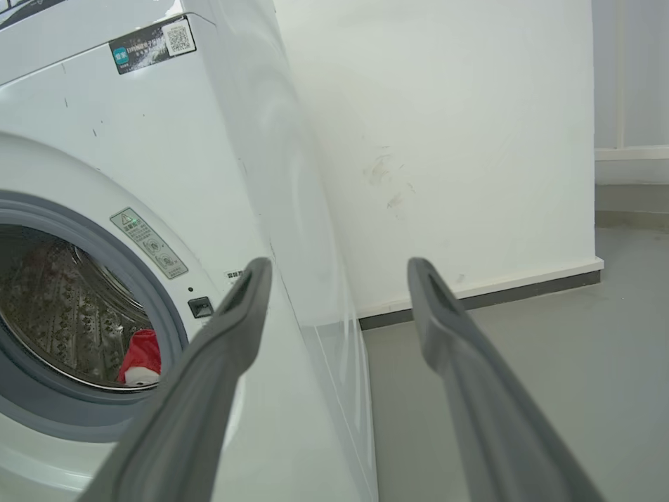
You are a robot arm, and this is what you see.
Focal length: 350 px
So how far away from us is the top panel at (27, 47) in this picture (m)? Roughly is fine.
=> 0.27 metres
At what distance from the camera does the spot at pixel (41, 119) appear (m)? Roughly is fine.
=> 0.28 metres
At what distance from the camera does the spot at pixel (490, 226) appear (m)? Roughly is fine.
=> 0.95 metres
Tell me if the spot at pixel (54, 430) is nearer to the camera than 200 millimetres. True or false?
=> false
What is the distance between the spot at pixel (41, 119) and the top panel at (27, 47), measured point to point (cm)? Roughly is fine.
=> 6 centimetres
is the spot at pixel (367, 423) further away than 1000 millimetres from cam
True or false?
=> false
